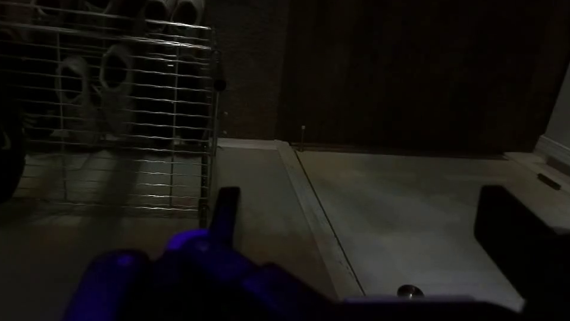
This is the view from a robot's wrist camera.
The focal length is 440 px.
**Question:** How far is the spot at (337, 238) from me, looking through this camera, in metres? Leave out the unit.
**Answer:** 1.10

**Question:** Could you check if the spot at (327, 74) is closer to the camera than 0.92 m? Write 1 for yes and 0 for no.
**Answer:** 0

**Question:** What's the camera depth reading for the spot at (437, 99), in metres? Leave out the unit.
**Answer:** 1.74

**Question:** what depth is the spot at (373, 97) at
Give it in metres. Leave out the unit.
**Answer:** 1.70

